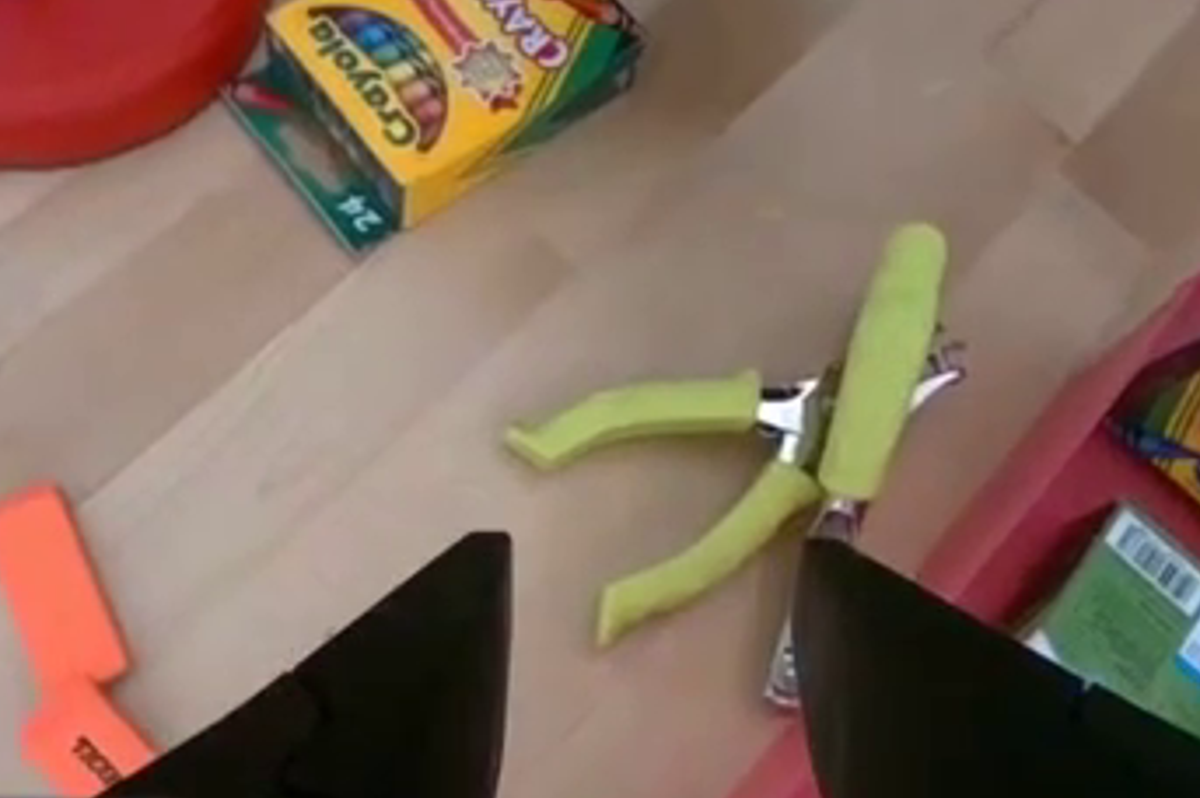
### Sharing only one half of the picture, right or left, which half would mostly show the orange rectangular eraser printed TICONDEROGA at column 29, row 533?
Left.

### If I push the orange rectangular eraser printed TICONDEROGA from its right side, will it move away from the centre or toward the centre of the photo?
Away from the centre.

